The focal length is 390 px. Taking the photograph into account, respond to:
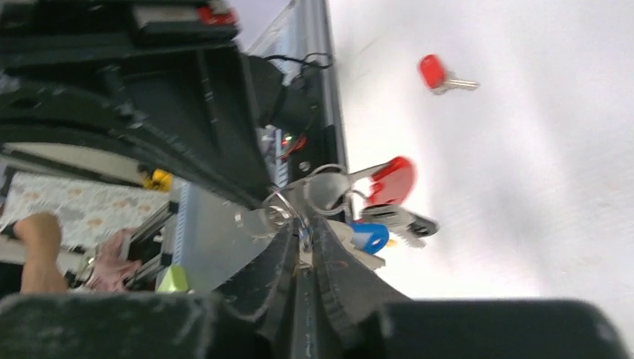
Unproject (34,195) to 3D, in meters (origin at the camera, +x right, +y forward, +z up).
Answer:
(-1.681, 2.275, -0.095)

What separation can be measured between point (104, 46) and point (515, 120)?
0.320 meters

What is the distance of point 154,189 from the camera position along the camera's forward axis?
8.613 ft

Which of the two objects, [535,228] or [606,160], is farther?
[535,228]

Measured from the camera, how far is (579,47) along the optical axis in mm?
318

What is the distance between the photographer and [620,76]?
0.951ft

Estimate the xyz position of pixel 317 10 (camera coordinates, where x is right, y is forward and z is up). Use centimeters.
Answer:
(0.1, 65.9, 28.6)

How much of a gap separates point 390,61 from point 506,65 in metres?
0.157

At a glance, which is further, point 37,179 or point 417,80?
point 37,179

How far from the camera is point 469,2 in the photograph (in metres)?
0.421

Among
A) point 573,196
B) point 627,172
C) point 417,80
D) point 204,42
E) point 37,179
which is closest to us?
point 204,42

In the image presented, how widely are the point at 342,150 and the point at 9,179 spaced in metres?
2.724

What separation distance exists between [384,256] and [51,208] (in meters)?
2.510

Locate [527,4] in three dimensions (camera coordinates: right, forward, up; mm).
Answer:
(197, 366, 164)

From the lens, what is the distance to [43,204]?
2279 millimetres

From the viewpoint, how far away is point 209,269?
0.698 meters

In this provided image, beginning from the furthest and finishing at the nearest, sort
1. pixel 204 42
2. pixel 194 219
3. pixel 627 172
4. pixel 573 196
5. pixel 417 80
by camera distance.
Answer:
1. pixel 194 219
2. pixel 417 80
3. pixel 573 196
4. pixel 627 172
5. pixel 204 42

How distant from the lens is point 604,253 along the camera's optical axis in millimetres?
266

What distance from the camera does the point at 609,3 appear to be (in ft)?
1.021

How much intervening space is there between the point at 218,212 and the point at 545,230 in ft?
1.860

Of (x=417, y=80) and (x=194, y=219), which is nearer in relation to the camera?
(x=417, y=80)

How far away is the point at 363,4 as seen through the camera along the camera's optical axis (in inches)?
22.51

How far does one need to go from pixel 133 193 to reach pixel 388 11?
95.77 inches
